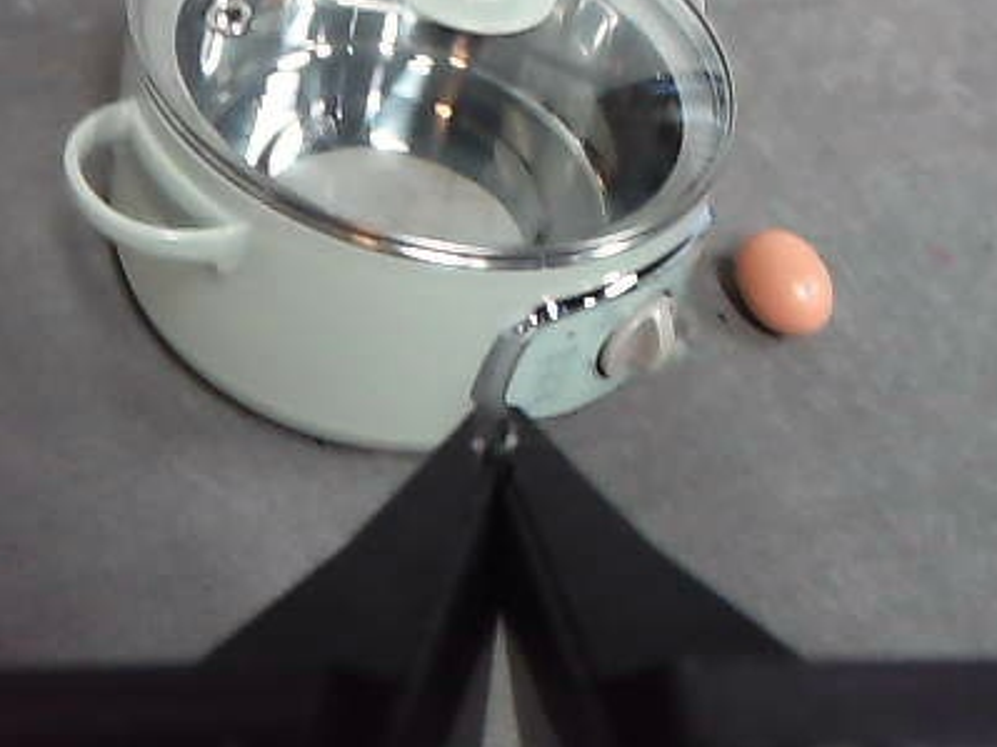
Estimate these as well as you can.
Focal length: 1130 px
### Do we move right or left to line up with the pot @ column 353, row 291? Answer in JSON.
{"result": "left"}

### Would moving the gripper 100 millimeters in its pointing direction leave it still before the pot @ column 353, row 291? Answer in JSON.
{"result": true}

